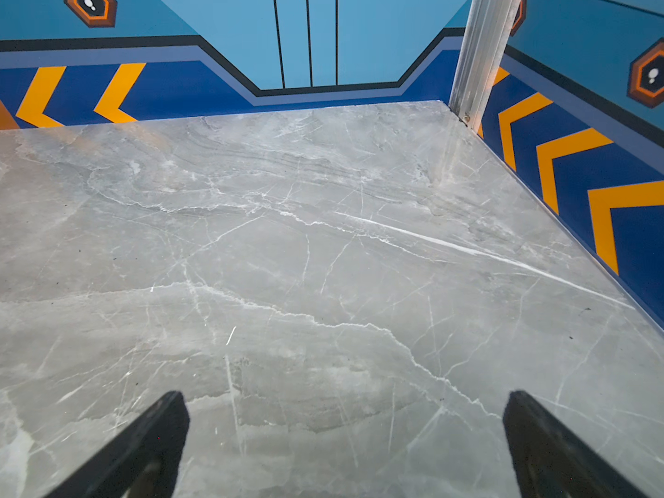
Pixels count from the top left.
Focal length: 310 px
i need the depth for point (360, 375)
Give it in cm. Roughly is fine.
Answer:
19 cm
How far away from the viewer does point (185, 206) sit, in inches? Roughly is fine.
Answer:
11 in
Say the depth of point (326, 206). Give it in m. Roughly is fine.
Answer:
0.28 m
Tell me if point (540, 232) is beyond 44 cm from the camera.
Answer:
no
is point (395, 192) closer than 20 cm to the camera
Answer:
no
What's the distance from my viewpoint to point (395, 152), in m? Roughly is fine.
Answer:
0.34 m
